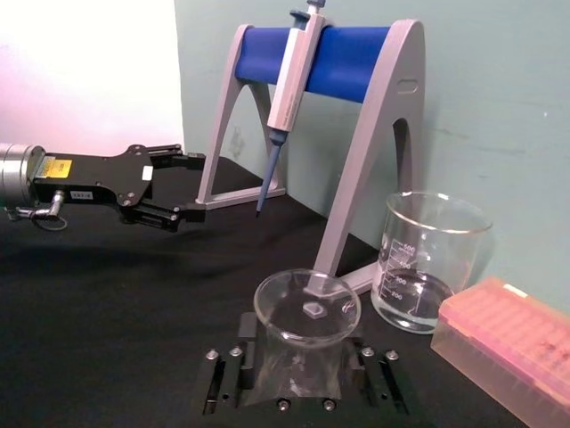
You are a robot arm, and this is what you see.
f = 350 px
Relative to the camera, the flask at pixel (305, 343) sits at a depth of 0.134 metres.
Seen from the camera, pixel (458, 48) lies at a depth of 0.343 metres.
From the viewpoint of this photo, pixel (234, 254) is 0.447 metres away.
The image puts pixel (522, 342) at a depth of 0.269 metres.
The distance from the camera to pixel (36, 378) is 0.272 metres.
